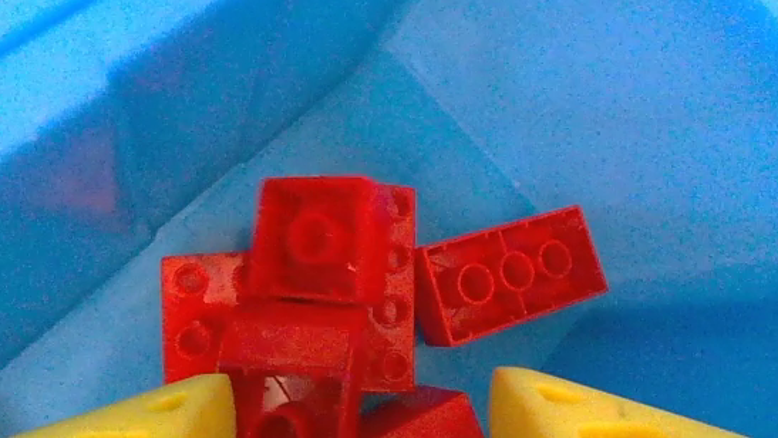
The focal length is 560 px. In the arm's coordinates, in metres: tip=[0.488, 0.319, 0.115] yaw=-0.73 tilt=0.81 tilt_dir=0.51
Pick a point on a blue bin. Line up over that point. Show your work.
Blue bin: pixel (512, 31)
Spot straight below the gripper: (319, 392)
Offset right in the picture ≈ 0.059 m
Offset up in the picture ≈ 0.099 m
Picture right, in the arm's axes = (cos(yaw), sin(yaw)) = (cos(-0.73), sin(-0.73)) = (0.745, -0.667)
Picture up, in the arm's axes = (-sin(yaw), cos(yaw)) = (0.667, 0.745)
Move = offset right * picture right + offset up * picture up = 0.059 * (0.745, -0.667) + 0.099 * (0.667, 0.745) = (0.110, 0.034) m
New position = tip + move = (0.488, 0.319) + (0.110, 0.034) = (0.598, 0.353) m
Distance to move = sqrt(0.110^2 + 0.034^2) = 0.115 m
Lined up to begin with (within 0.02 m)? 0.115 >= 0.02, so no
